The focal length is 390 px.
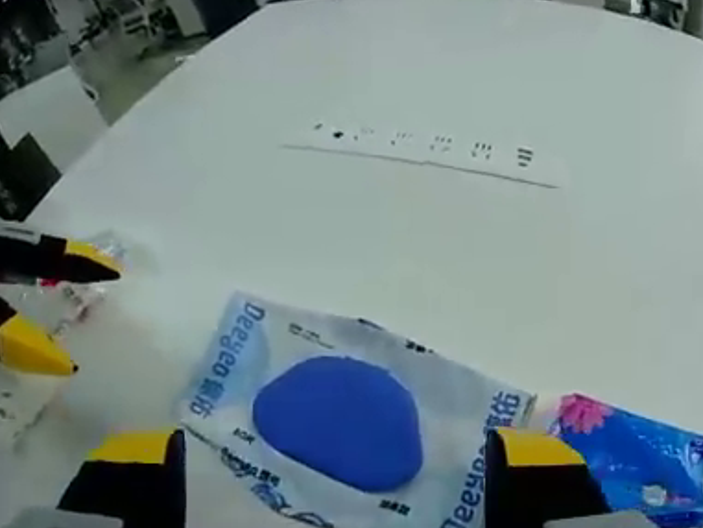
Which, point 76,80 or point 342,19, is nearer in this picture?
point 342,19

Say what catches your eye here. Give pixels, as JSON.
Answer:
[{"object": "white table", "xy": [676, 180]}]

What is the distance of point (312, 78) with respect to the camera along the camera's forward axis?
521 millimetres

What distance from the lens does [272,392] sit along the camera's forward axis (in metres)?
0.24

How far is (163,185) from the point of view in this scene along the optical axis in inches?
17.20

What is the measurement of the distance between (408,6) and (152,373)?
78.1 centimetres

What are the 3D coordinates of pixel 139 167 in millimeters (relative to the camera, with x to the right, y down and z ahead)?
(-301, -139, 485)

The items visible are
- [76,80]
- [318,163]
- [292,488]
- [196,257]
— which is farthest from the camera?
[76,80]

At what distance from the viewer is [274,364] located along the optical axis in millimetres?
256

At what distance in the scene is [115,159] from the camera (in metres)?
0.52

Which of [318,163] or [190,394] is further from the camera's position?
[318,163]

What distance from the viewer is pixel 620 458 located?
6.45 inches

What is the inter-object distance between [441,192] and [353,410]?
7.93 inches

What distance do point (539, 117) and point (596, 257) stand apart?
192mm

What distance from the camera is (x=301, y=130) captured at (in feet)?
1.44

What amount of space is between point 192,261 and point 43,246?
148mm

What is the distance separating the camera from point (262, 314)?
271 millimetres

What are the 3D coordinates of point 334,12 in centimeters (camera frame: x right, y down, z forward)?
(-2.8, -54.7, 72.0)
